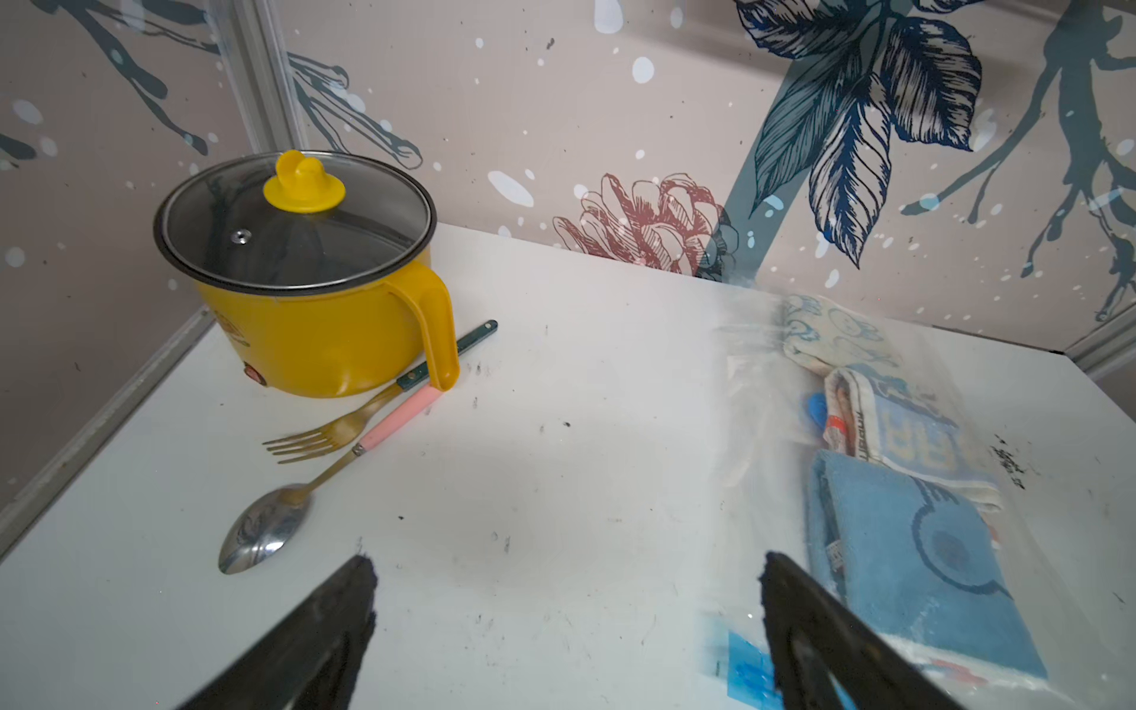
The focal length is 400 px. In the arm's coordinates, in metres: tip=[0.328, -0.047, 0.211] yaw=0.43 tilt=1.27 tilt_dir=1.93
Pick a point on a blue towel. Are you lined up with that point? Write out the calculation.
Blue towel: pixel (901, 555)
Where the gripper would land if lowered straight down: (494, 692)
Gap right in the image ≈ 0.302 m
Gap up in the image ≈ 0.080 m
Image right, in the arm's axes = (cos(yaw), sin(yaw)) = (cos(0.43), sin(0.43)) = (0.909, 0.417)
Image up, in the arm's axes = (-sin(yaw), cos(yaw)) = (-0.417, 0.909)
Move = gap right × image right + gap up × image up = 0.302 × (0.909, 0.417) + 0.080 × (-0.417, 0.909) = (0.241, 0.199) m
Goal = tip + move = (0.328, -0.047) + (0.241, 0.199) = (0.569, 0.152) m
Length of the move = √(0.241² + 0.199²) = 0.313 m
Lined up (within 0.02 m)? 0.313 ≥ 0.02, so no
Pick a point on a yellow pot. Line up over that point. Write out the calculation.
Yellow pot: pixel (321, 289)
Where the gripper would land if lowered straight down: (494, 692)
Gap right in the image ≈ -0.136 m
Gap up in the image ≈ 0.164 m
Image right, in the arm's axes = (cos(yaw), sin(yaw)) = (cos(0.43), sin(0.43)) = (0.909, 0.417)
Image up, in the arm's axes = (-sin(yaw), cos(yaw)) = (-0.417, 0.909)
Move = gap right × image right + gap up × image up = -0.136 × (0.909, 0.417) + 0.164 × (-0.417, 0.909) = (-0.192, 0.092) m
Goal = tip + move = (0.328, -0.047) + (-0.192, 0.092) = (0.136, 0.045) m
Length of the move = √((-0.192)² + 0.092²) = 0.213 m
Lined up before moving (within 0.02 m)? 0.213 ≥ 0.02, so no
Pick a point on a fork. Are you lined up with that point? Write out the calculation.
Fork: pixel (329, 437)
Where the gripper would land if lowered straight down: (494, 692)
Gap right in the image ≈ -0.146 m
Gap up in the image ≈ 0.142 m
Image right, in the arm's axes = (cos(yaw), sin(yaw)) = (cos(0.43), sin(0.43)) = (0.909, 0.417)
Image up, in the arm's axes = (-sin(yaw), cos(yaw)) = (-0.417, 0.909)
Move = gap right × image right + gap up × image up = -0.146 × (0.909, 0.417) + 0.142 × (-0.417, 0.909) = (-0.192, 0.068) m
Goal = tip + move = (0.328, -0.047) + (-0.192, 0.068) = (0.136, 0.021) m
Length of the move = √((-0.192)² + 0.068²) = 0.204 m
Lined up (within 0.02 m)? 0.204 ≥ 0.02, so no
